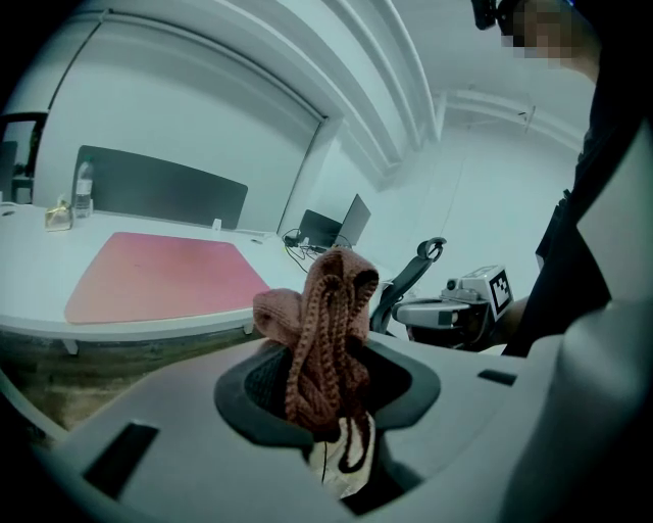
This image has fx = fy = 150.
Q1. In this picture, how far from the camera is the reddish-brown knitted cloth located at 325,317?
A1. Somewhere near 8.3 cm.

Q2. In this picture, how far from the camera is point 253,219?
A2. Somewhere near 103.1 cm.

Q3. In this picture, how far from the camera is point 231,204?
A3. Somewhere near 65.7 cm.

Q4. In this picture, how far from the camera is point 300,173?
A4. Somewhere near 112.2 cm.

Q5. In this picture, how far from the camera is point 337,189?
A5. Somewhere near 123.1 cm.

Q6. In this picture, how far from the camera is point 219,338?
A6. Somewhere near 89.2 cm.

